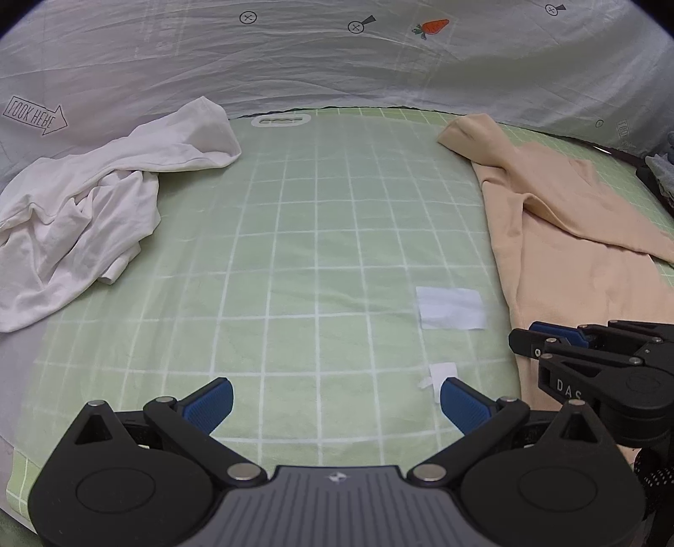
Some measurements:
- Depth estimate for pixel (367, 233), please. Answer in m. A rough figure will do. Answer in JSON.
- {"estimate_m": 0.29}
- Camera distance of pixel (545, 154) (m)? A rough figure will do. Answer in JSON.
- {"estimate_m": 0.43}
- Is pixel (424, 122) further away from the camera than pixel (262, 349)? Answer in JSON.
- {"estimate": true}
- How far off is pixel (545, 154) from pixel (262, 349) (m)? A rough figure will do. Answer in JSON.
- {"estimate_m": 0.58}
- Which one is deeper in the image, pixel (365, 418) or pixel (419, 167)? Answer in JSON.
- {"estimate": "pixel (419, 167)"}
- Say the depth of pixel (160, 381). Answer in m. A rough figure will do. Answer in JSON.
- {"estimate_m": 0.21}
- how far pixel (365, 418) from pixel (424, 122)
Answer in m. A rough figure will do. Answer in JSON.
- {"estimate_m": 0.49}
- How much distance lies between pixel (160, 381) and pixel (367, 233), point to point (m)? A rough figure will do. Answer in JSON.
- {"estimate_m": 0.22}
